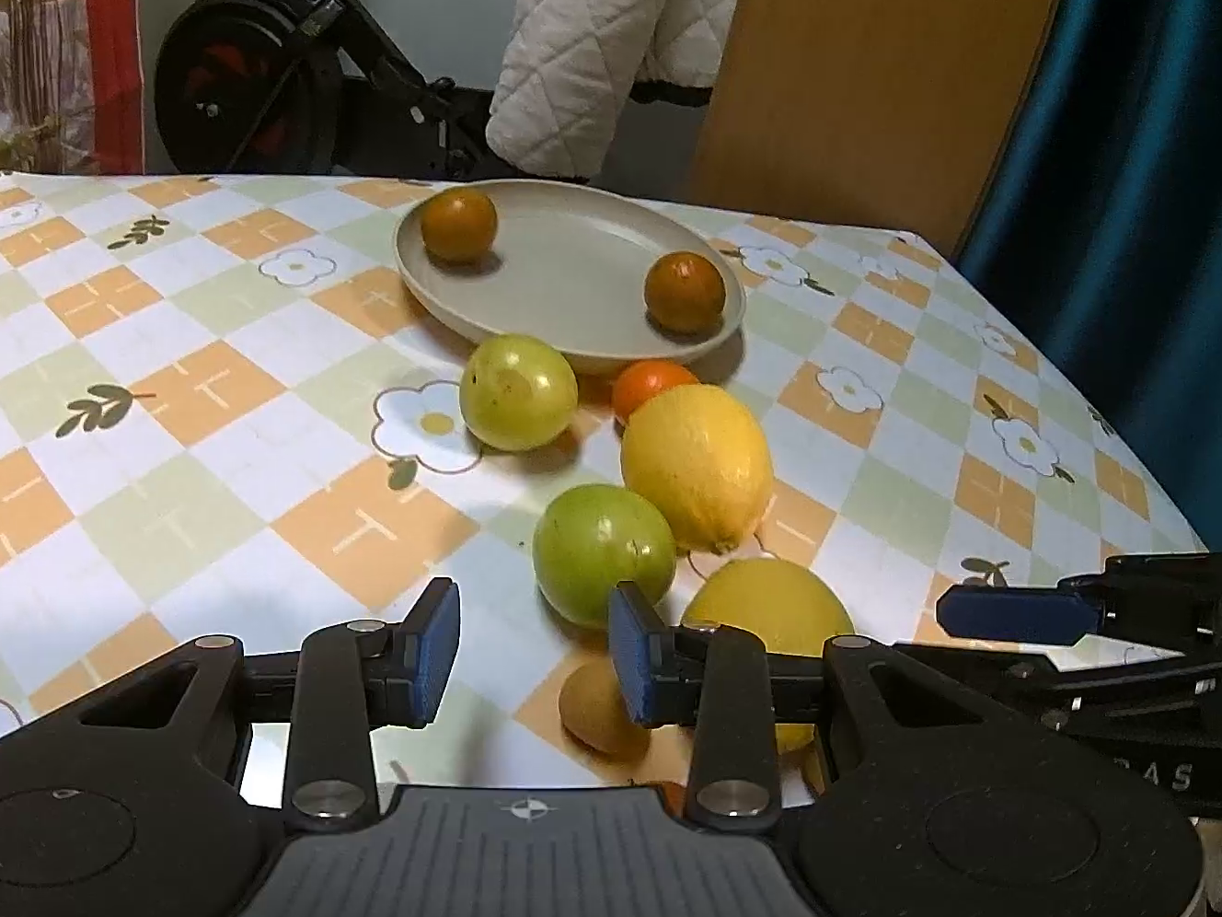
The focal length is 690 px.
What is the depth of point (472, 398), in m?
0.265
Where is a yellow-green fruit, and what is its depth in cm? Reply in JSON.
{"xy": [517, 391], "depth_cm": 26.0}
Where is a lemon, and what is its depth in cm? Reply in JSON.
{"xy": [699, 467], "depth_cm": 23.1}
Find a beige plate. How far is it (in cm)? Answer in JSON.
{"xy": [575, 272], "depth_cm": 39.7}
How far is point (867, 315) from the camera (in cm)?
44.1
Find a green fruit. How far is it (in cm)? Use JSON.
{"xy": [603, 552], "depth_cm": 20.7}
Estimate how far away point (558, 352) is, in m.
0.277
